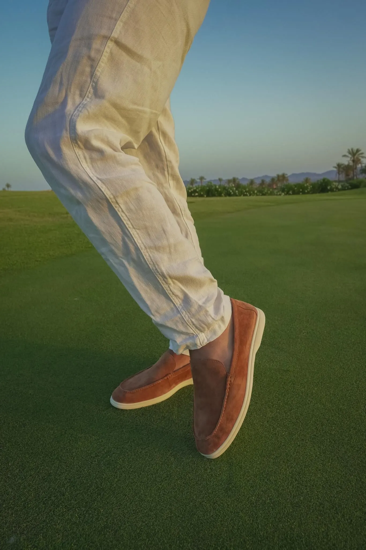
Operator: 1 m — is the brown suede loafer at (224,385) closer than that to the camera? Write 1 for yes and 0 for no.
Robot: 1
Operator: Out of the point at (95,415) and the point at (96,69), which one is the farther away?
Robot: the point at (95,415)
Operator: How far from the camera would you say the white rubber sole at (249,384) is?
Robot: about 0.845 m
